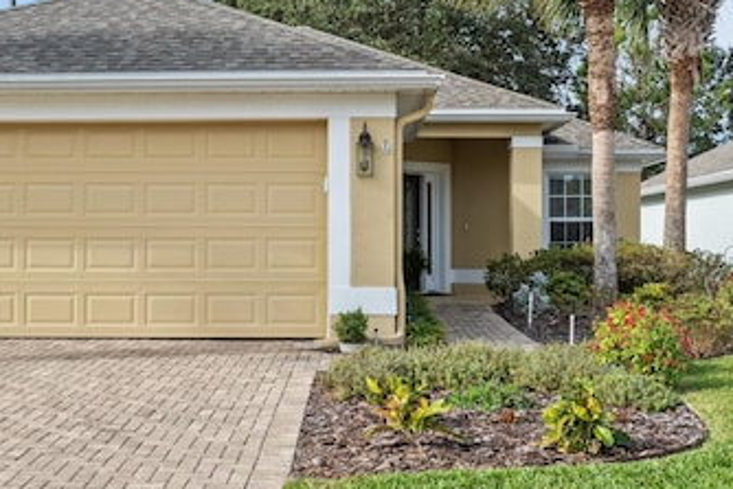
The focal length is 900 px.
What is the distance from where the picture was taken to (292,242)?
34.3 ft

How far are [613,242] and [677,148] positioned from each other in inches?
152

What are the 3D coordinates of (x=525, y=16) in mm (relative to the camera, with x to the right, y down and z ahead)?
(5225, -7568, 29998)

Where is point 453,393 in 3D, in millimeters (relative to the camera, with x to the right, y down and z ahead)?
(684, 1194, 7436)

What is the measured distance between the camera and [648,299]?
12.4 meters

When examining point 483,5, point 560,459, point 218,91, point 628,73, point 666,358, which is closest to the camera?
point 560,459

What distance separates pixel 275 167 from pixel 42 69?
2.91 m

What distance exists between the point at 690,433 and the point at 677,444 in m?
0.35

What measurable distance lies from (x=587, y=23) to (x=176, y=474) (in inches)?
377

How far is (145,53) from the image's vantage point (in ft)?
34.4

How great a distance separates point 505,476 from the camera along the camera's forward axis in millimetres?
5403

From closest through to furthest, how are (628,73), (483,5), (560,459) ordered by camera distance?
1. (560,459)
2. (483,5)
3. (628,73)

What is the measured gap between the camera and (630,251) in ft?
47.5

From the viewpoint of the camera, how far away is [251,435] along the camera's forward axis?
6522 millimetres

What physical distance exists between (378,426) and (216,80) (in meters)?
5.04

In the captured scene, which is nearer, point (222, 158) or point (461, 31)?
point (222, 158)

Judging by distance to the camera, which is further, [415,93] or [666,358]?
[415,93]

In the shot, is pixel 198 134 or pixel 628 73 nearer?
pixel 198 134

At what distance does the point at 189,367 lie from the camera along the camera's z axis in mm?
8965

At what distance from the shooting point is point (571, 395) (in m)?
7.03

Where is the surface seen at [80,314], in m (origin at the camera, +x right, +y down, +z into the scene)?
(-3.38, 0.83, 10.40)

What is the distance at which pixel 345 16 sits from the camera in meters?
27.4

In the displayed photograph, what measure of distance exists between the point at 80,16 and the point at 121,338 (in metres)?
4.65
